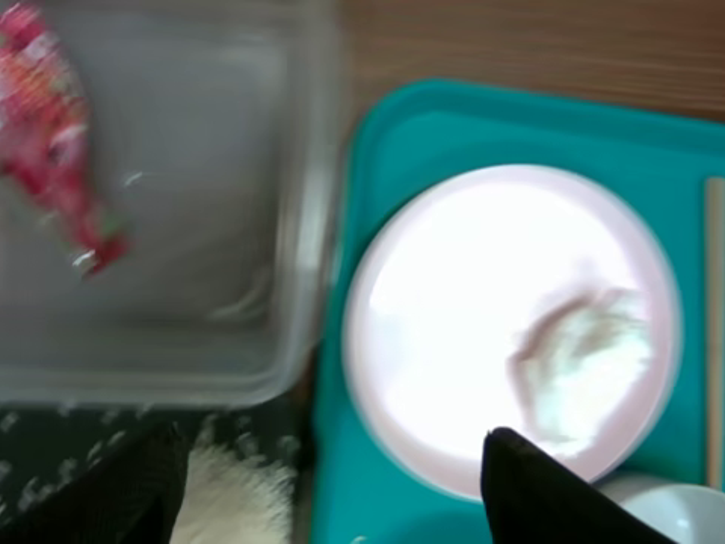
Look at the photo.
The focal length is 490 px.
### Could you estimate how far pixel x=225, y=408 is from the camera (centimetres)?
27.6 cm

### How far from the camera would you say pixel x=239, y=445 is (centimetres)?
27.8 cm

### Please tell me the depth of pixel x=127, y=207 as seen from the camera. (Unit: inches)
10.4 in

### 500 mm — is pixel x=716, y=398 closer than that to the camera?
Yes

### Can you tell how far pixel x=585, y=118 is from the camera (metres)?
0.284 m

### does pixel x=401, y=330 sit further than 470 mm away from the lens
No

